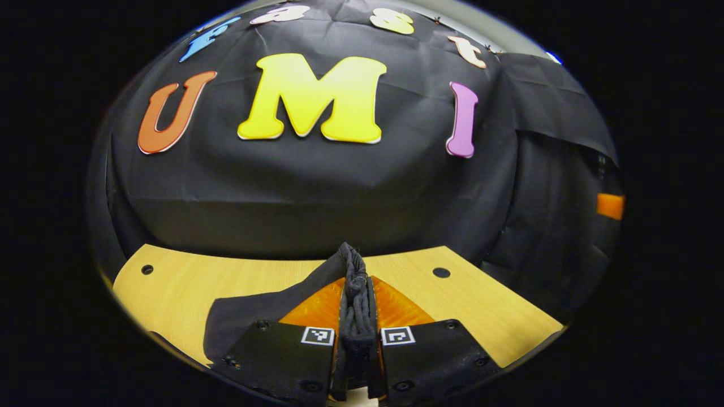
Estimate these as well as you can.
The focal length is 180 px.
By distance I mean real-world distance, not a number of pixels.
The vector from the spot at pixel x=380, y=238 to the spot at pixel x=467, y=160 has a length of 42 cm.
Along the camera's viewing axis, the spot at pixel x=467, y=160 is 52 cm out.
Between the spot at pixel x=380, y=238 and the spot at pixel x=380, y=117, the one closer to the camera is the spot at pixel x=380, y=117.
